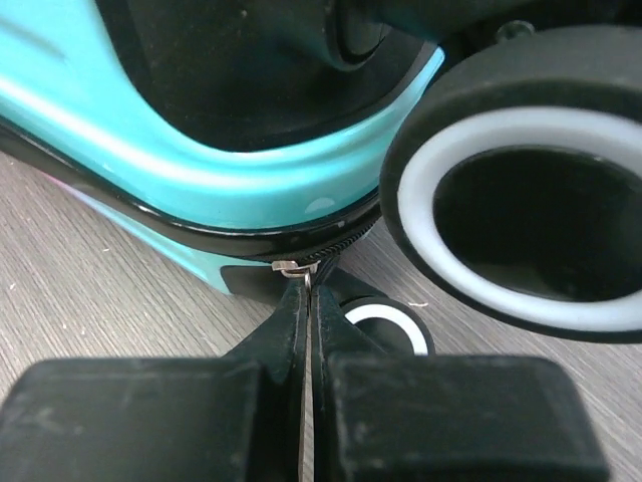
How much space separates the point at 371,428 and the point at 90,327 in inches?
9.27

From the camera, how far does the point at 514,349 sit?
0.755ft

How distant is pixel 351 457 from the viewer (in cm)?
3.0

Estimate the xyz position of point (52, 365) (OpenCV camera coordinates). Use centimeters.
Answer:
(-2.3, 1.1, 3.5)

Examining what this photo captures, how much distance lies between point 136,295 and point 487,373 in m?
0.234

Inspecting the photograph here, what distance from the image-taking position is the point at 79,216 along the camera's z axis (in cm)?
25.7

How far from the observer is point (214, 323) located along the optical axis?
22.8cm

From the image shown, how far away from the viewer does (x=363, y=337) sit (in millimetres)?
92

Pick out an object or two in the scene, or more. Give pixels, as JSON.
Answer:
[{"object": "black wheel", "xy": [523, 191]}]

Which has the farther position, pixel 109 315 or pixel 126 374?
pixel 109 315

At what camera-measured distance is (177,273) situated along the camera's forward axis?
242 millimetres

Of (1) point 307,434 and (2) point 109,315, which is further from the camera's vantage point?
(2) point 109,315

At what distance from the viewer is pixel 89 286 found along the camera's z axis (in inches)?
9.23

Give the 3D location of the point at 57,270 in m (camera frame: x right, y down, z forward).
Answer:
(-0.157, 0.015, 0.238)

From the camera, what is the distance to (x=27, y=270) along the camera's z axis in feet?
0.778

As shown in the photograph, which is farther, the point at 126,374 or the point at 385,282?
the point at 385,282

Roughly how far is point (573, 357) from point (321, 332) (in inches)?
8.09

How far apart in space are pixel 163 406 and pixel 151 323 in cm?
21.3
